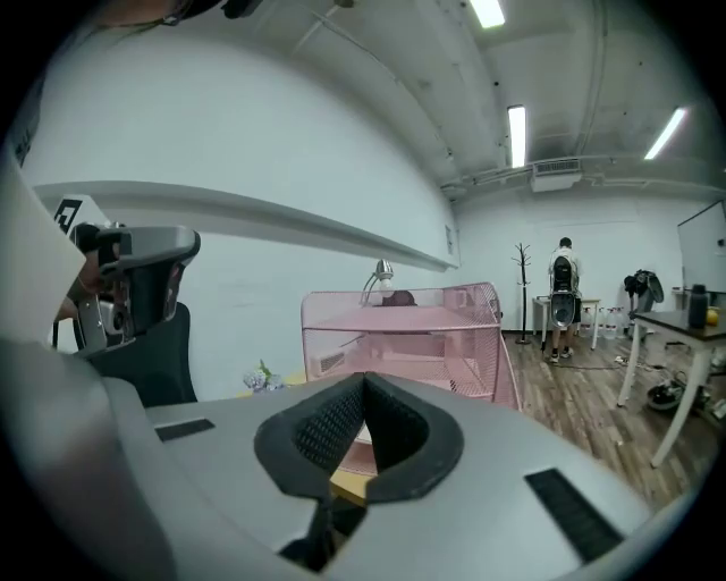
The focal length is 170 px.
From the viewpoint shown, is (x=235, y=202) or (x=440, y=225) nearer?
(x=235, y=202)

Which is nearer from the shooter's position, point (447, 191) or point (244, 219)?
point (244, 219)

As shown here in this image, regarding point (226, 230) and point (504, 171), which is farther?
point (504, 171)

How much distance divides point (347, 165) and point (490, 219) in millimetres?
3555

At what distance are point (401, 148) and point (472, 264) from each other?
2.901 meters

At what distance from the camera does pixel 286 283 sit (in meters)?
0.990

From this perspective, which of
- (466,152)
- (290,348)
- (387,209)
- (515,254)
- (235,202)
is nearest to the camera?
(235,202)

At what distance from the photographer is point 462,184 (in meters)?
2.923

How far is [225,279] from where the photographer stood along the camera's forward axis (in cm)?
73.3

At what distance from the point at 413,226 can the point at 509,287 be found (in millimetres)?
2793

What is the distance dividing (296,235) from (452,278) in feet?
11.113

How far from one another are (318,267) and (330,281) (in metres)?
0.146

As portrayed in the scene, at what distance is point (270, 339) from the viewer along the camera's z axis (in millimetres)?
890

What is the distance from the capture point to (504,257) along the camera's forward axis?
10.005ft

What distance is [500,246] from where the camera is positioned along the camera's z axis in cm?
307.8

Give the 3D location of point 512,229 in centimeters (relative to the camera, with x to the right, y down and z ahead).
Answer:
(310.9, -124.0, 286.8)

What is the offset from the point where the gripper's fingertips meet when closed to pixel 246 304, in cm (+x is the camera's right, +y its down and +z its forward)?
(-63.0, 3.6, 70.2)

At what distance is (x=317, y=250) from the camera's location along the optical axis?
1.166 metres

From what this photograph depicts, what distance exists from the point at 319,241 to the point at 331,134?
2.954 ft

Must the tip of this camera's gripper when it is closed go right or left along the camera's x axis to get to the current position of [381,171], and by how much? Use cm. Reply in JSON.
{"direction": "right", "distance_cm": 17.3}

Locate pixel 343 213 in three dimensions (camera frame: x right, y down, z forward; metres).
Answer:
(-0.159, -0.528, 1.153)

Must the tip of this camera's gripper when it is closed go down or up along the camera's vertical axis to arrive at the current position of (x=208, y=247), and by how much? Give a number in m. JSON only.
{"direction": "up", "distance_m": 0.255}

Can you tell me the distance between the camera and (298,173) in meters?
0.898

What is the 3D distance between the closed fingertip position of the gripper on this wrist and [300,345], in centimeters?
105.5

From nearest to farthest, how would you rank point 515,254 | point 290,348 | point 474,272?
1. point 290,348
2. point 515,254
3. point 474,272

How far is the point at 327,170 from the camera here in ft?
3.465

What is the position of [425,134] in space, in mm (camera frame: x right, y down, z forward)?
(863, -2200, 1880)
